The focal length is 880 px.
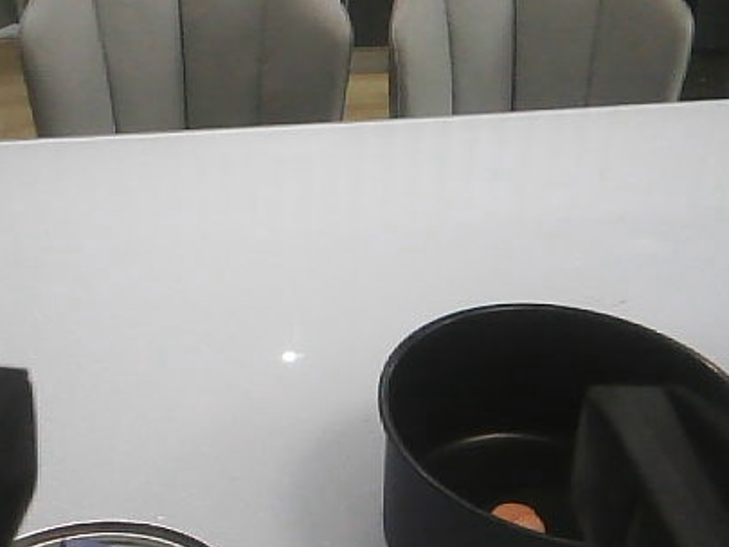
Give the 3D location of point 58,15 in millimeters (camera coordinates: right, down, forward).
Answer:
(-426, -360, 1197)

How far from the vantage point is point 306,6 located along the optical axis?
1283 mm

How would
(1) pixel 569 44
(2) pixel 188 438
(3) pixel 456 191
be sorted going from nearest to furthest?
1. (2) pixel 188 438
2. (3) pixel 456 191
3. (1) pixel 569 44

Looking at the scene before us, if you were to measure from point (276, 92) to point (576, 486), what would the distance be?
1.271 metres

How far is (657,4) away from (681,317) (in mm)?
873

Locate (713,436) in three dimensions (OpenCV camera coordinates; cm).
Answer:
(3.6, 1.7, 9.5)

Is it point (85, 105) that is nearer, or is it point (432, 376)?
point (432, 376)

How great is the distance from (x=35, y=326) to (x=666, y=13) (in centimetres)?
111.1

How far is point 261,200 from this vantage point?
780mm

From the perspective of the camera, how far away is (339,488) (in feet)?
1.562

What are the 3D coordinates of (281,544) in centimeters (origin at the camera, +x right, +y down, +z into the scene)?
(-4.1, 13.3, 44.3)

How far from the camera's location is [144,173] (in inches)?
32.22

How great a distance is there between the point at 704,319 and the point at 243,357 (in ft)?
1.067

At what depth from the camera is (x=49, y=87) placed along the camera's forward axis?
1.204 meters

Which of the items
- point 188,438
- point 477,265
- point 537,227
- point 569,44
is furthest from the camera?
point 569,44

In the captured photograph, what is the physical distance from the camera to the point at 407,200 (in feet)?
2.595

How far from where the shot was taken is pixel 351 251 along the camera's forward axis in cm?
70.7

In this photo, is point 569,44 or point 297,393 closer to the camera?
point 297,393

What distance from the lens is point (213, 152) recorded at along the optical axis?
2.860 ft

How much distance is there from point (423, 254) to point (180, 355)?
225 mm

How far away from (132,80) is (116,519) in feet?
3.216

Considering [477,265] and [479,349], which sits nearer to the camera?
[479,349]

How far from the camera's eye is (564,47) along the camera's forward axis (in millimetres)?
1429
